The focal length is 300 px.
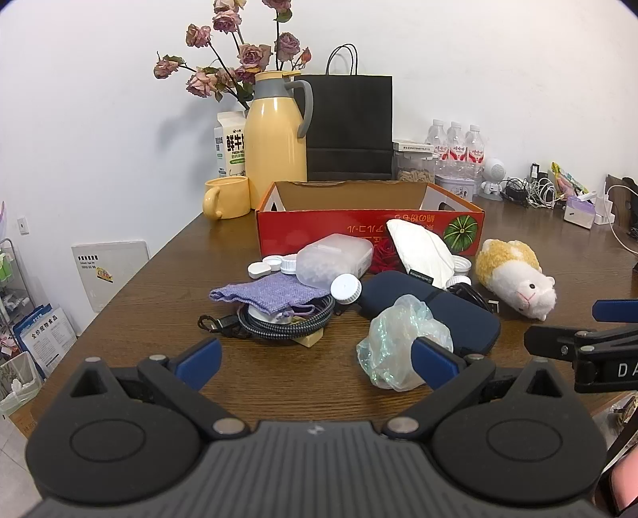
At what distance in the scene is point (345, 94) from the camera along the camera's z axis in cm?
66.5

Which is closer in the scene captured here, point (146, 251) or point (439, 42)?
point (439, 42)

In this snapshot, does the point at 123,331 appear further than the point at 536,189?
No

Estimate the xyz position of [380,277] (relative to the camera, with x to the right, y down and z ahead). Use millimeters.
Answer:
(65, 12, 303)

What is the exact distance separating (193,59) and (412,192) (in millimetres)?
758

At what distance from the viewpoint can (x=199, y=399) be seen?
0.070 m

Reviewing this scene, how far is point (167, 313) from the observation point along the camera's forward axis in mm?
299

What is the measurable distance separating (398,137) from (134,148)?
2.804 feet

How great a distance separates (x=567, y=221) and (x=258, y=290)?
2.890 feet

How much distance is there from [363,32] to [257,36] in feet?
1.016

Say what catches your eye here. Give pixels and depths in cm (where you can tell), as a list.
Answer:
- yellow thermos jug (275,140): 57.6 cm
- dried pink roses (231,60)

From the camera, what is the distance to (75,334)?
1.173 metres

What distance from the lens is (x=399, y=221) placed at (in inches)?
14.68

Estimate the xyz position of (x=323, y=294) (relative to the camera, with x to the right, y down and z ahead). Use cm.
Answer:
(0.6, 2.7, 28.8)

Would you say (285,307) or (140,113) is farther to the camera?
(140,113)

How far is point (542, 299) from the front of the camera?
24.2 cm

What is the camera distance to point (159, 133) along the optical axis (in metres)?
0.792

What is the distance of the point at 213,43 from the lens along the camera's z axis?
67.3 cm
